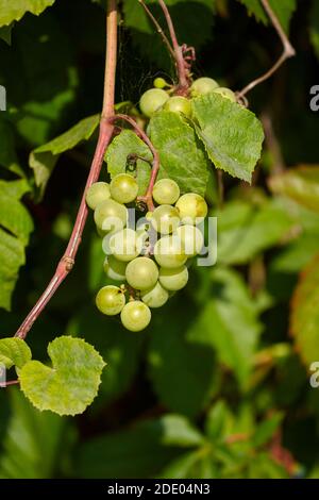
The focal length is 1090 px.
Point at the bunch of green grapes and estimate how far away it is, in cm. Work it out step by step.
Location: (144, 252)
Edges: (133, 331), (157, 181)
Apparent size = √((157 − 133)² + (331 − 181)²) = 152 px
Physical size ≈ 7.3 cm
Depth = focal length × physical size ÷ apparent size = 1090 × 7.3 ÷ 152 = 52.3 cm
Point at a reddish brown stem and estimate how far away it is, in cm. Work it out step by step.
Location: (155, 159)
Edges: (130, 116), (153, 210)
Apparent size = √((153 − 130)² + (210 − 116)²) = 97 px
Physical size ≈ 4.8 cm
Depth = focal length × physical size ÷ apparent size = 1090 × 4.8 ÷ 97 = 53.9 cm
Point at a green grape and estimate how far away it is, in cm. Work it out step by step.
Location: (111, 215)
Edges: (95, 214), (127, 217)
Apparent size = √((127 − 95)² + (217 − 214)²) = 32 px
Physical size ≈ 1.5 cm
Depth = focal length × physical size ÷ apparent size = 1090 × 1.5 ÷ 32 = 51.1 cm
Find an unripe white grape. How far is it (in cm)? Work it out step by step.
Location: (141, 273)
Edges: (138, 289), (145, 257)
Apparent size = √((145 − 138)² + (289 − 257)²) = 33 px
Physical size ≈ 1.5 cm
Depth = focal length × physical size ÷ apparent size = 1090 × 1.5 ÷ 33 = 49.5 cm
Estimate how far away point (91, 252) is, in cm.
79.1
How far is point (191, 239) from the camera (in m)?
0.525
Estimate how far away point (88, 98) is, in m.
0.778
